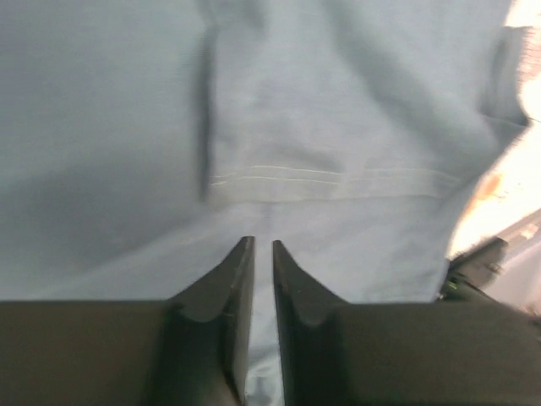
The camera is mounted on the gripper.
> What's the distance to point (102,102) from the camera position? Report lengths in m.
0.129
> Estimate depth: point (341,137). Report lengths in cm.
19.2
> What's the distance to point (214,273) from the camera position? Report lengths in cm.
10.0
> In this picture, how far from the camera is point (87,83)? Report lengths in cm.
12.3
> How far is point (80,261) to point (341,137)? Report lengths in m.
0.151
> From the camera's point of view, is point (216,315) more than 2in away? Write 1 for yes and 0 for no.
1
